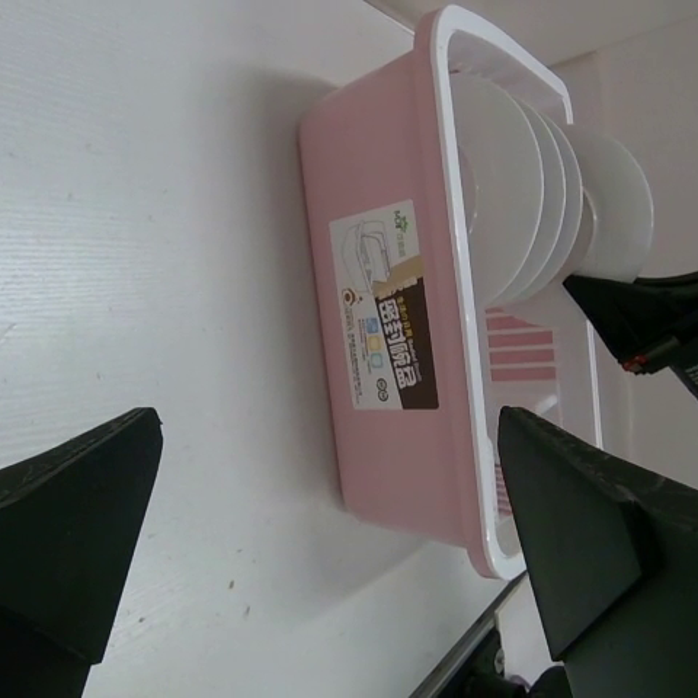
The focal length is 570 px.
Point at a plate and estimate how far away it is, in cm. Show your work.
Pixel: (496, 137)
Endpoints: (491, 84), (513, 279)
Apparent size = √((513 − 491)² + (279 − 84)²) = 196 px
Real size ≈ 13.4 cm
Distance = focal length × real size / apparent size = 570 × 13.4 / 196 = 39.0 cm
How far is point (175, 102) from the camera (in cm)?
37.2
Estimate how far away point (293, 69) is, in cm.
46.9
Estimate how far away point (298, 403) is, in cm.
45.6
